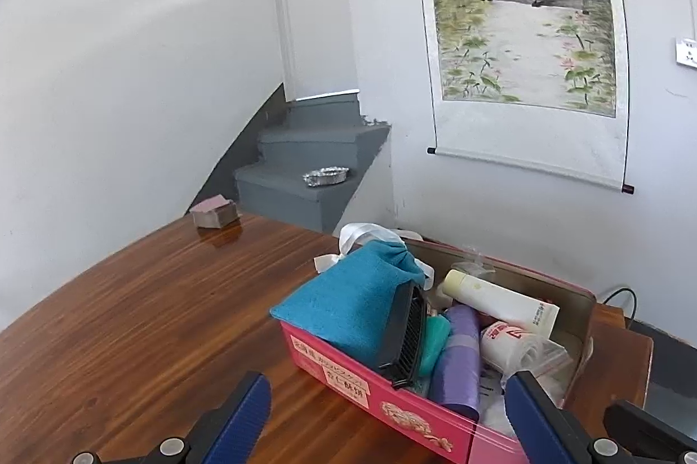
Q: After a horizontal mirror of the image, is the teal cloth pouch found to the left or right of the purple roll?
A: Right.
Q: To push the white tube toward the teal cloth pouch, should I put my hand on the right or left side of the white tube, as seen from the camera?
A: Right.
Q: Pulling the white tube to centre it in the picture: is the leading edge its left or right side?
A: Left.
Q: In an upside-down mirrored copy of this picture, flipped only top to bottom, which half holds the purple roll: right or left?
A: Right.
